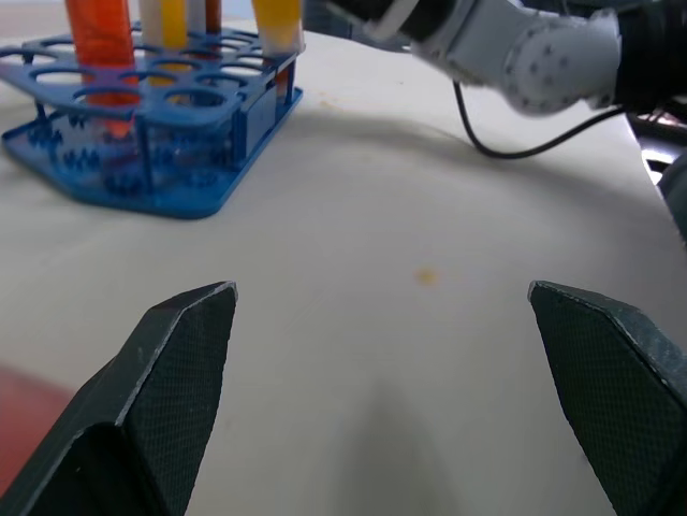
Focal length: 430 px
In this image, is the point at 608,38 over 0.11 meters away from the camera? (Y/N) Y
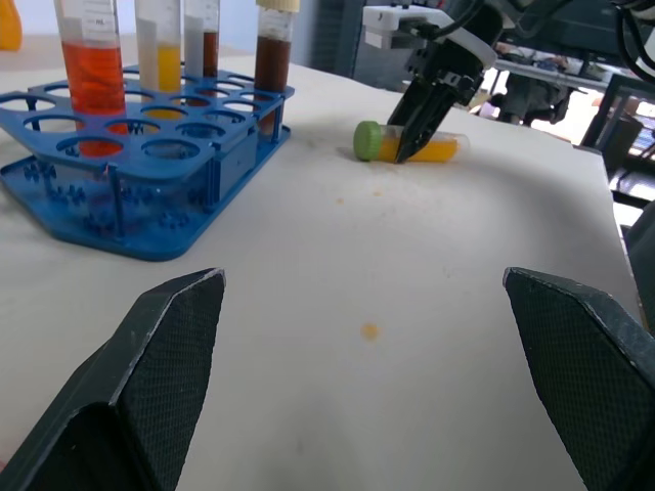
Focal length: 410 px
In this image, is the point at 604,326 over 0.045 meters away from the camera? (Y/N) Y
